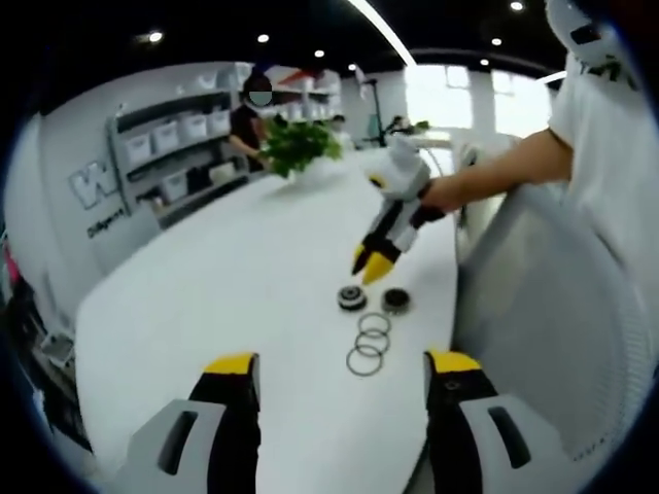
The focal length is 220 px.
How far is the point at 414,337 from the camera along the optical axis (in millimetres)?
258

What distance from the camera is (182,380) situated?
227 mm

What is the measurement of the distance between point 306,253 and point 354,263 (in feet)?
0.570

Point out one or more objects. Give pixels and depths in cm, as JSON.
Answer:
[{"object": "green plant", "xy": [299, 144], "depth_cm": 77.1}]

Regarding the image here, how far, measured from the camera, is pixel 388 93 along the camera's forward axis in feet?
13.126

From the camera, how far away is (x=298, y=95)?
2884mm

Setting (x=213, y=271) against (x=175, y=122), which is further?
(x=175, y=122)

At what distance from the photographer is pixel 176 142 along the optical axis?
1.523 m

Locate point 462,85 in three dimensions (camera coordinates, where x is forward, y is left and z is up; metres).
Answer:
(3.109, -2.763, 3.644)

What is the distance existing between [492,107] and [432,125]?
1555mm

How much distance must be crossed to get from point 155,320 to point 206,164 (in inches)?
104.01

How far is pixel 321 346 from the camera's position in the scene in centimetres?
27.1

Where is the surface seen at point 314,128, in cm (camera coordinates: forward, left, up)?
(79.1, 8.9, 51.2)

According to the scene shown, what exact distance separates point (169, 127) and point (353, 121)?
164.56 inches

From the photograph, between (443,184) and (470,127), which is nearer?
(443,184)

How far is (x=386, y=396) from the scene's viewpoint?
0.198 metres

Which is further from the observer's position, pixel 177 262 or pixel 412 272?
pixel 177 262

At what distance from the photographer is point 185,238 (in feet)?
2.304
